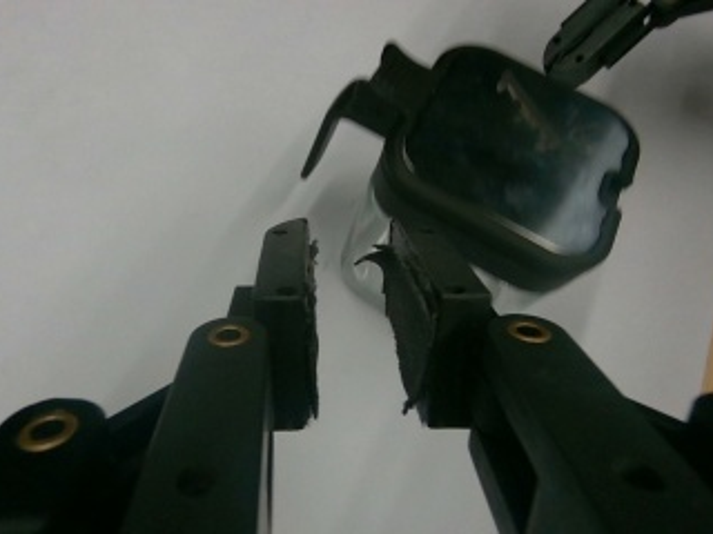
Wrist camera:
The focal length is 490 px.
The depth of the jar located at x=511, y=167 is 154 mm.
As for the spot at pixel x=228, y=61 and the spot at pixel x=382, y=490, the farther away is the spot at pixel x=228, y=61.
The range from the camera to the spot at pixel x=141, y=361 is 189 mm.
